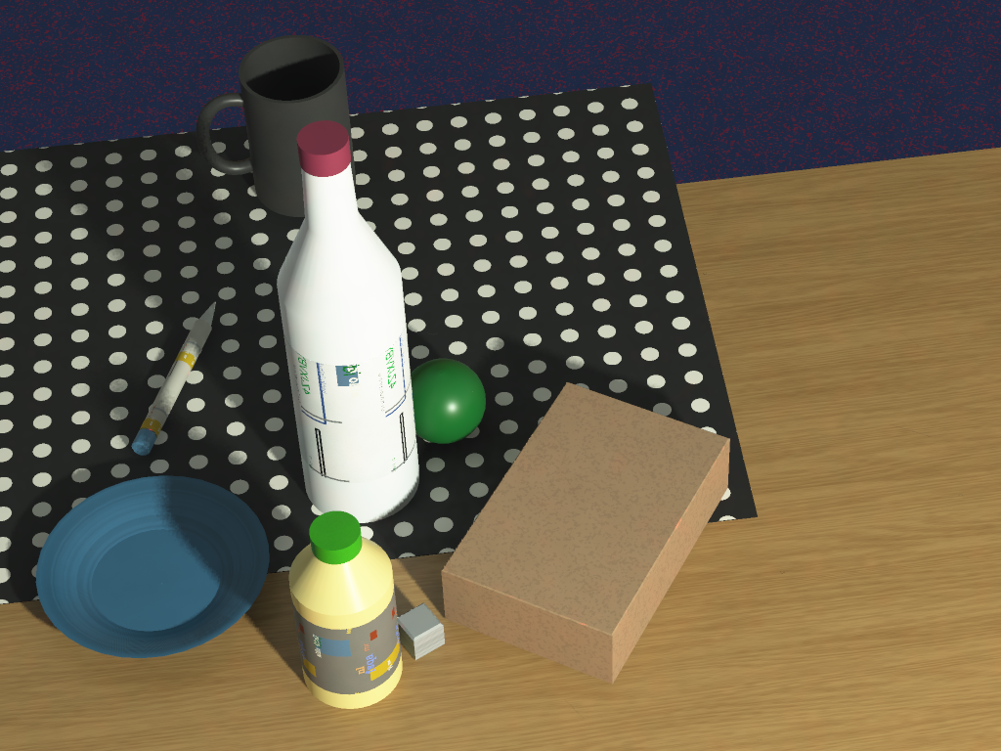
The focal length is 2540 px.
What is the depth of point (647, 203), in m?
1.855
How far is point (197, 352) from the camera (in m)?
1.758
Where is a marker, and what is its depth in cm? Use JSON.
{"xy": [173, 383], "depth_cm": 173.3}
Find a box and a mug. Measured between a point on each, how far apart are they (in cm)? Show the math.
Box: at (587, 531), depth ≈ 158.2 cm
Mug: at (278, 117), depth ≈ 179.0 cm
Difference in the image plane ≈ 34.9 cm
Depth difference = 179.0 - 158.2 = 20.8 cm
Straight-line distance = √(difference in the image plane² + depth difference²) = √(34.9² + 20.8²) = 40.6 cm
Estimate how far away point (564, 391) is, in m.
1.663
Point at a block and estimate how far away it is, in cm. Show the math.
Location: (420, 631)
Edge pixels: (409, 611), (431, 650)
Apparent size = √((431 - 409)² + (650 - 611)²) = 45 px
Actual size ≈ 2.8 cm
Distance = focal length · actual size / apparent size = 2540 · 2.8 / 45 = 158.0 cm
